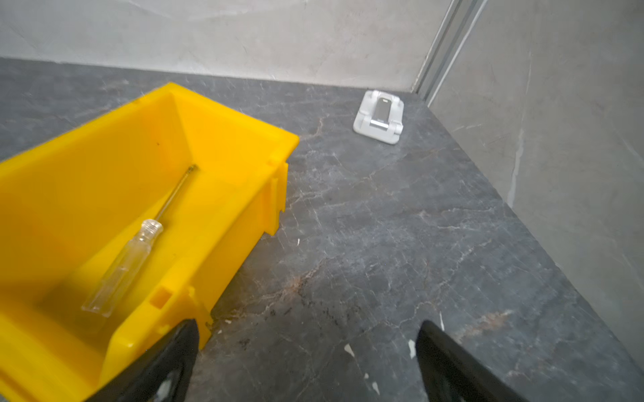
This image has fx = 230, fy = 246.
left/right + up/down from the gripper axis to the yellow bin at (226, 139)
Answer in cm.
7.5 cm to the left; 4.7 cm up
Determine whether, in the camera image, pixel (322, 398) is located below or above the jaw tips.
below
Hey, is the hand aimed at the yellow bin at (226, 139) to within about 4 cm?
nope
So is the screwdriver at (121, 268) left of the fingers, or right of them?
left
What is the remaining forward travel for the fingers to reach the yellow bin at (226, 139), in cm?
approx. 12.6 cm
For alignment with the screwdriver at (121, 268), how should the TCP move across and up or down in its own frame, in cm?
13.7 cm to the left; 2.2 cm down
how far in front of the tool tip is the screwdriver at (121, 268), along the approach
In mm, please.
approx. 58 mm
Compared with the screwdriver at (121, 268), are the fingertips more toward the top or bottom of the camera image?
bottom
